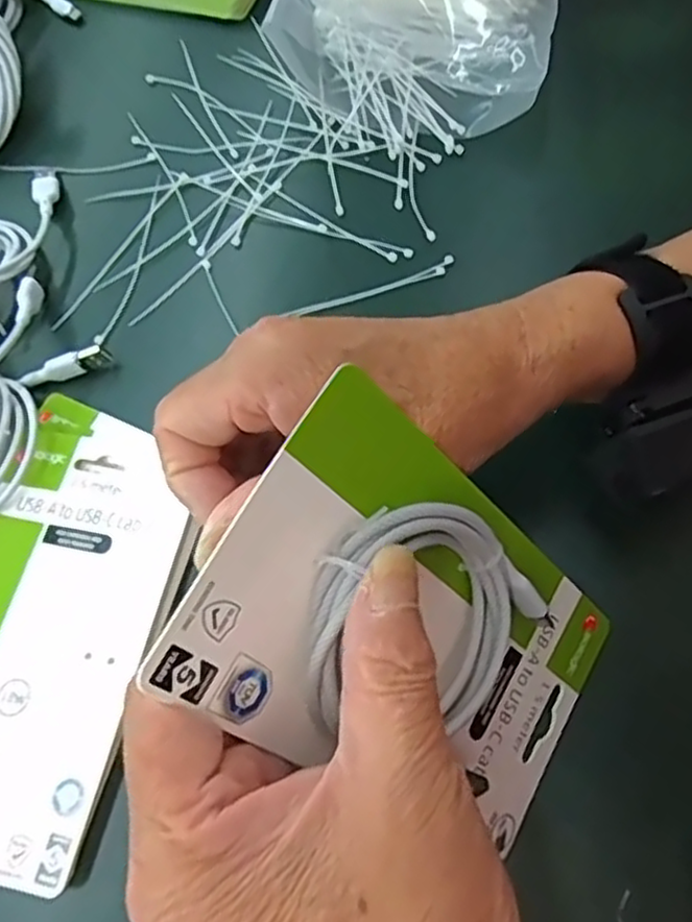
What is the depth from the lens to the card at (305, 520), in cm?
23.9
